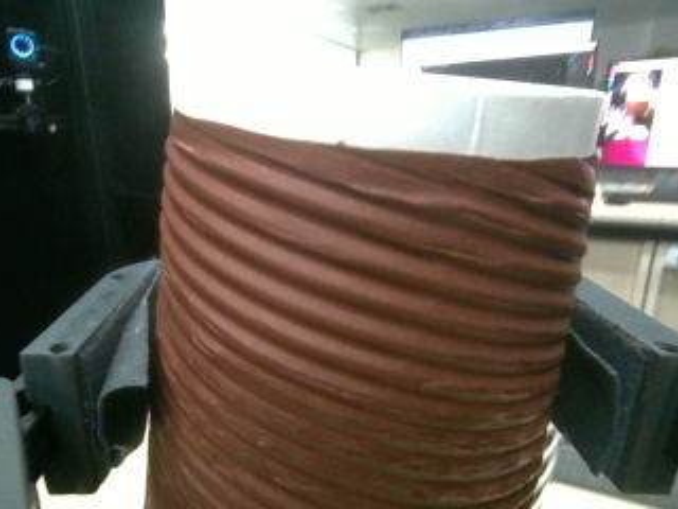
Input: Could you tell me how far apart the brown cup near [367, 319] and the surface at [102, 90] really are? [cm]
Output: 163.0
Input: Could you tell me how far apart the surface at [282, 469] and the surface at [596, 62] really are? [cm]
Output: 200.9
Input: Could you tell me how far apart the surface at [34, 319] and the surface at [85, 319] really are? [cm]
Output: 161.0
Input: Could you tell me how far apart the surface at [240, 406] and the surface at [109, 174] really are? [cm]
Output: 159.7
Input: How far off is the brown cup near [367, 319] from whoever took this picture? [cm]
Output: 5.7
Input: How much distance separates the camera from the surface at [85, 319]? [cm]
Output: 7.0
